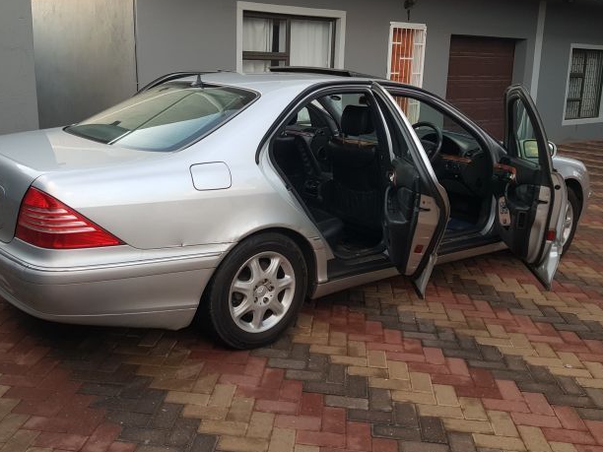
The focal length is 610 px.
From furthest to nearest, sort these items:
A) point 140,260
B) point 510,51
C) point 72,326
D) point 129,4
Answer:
point 510,51
point 129,4
point 72,326
point 140,260

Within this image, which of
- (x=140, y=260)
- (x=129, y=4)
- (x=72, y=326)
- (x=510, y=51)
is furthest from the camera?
(x=510, y=51)

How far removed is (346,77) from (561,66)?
10175 millimetres

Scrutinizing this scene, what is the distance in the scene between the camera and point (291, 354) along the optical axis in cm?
340

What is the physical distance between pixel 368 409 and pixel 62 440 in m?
1.36

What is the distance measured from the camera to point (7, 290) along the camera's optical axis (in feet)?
9.73

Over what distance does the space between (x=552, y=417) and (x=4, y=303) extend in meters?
3.19

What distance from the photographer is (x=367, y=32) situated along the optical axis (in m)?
8.95

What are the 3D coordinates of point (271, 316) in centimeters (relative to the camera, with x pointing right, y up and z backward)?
(-17, -50, -340)

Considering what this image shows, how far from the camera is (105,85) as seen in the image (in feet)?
25.7

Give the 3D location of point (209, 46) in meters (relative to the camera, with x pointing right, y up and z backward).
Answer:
(-1.13, 2.20, -7.41)

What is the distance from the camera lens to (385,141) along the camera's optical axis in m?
3.81

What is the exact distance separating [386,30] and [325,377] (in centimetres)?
717

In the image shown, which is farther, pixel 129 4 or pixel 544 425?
pixel 129 4

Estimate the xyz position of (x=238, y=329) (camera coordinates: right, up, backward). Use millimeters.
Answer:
(-330, -543, -3239)

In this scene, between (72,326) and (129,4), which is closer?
(72,326)

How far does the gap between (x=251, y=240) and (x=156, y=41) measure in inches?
184

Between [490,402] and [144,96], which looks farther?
[144,96]

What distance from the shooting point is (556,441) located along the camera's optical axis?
2.78m

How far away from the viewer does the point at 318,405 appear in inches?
116

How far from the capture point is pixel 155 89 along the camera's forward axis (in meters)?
4.09

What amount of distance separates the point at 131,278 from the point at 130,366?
0.64 m

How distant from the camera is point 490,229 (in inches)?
175
